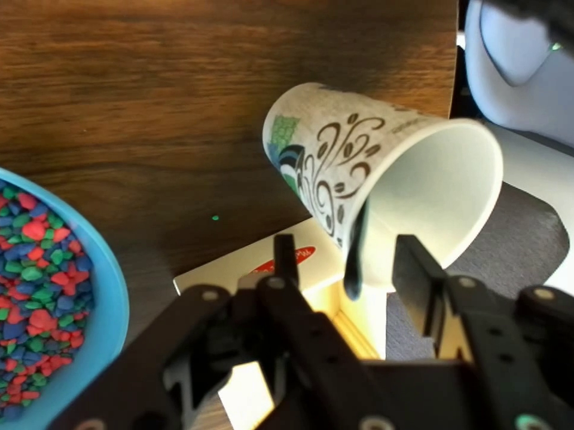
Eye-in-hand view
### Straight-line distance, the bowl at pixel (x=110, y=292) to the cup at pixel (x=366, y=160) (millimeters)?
Looks like 135 mm.

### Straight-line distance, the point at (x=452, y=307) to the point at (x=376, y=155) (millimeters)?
Looks like 78 mm.

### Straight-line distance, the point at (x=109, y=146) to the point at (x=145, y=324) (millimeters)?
Looks like 135 mm.

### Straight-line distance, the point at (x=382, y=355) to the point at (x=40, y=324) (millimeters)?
Looks like 255 mm.

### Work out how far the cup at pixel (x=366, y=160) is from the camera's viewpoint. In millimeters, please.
It's roughly 182 mm from the lens.

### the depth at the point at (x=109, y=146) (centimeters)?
22.9 cm from the camera.

